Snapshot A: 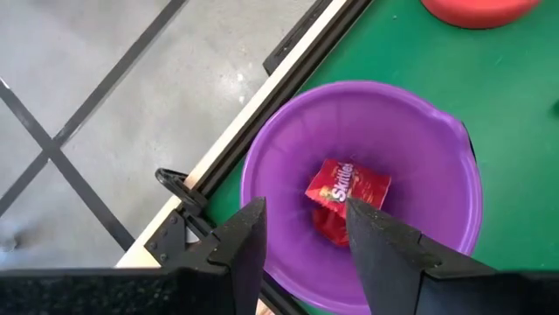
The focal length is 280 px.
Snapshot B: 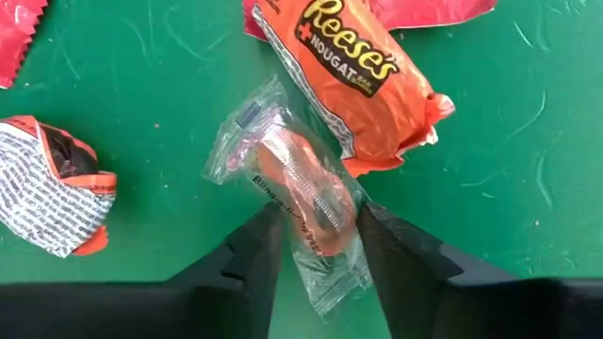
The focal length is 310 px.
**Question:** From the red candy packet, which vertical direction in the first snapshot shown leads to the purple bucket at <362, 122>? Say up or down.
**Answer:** up

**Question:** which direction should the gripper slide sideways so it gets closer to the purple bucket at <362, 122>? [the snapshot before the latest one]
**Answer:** right

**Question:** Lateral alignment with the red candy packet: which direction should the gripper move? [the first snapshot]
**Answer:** right

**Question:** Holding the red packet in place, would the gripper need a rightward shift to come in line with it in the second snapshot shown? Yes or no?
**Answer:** no

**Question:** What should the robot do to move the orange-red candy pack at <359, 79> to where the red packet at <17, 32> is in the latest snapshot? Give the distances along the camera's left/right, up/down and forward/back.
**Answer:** left by 129 millimeters, up by 29 millimeters, forward by 35 millimeters

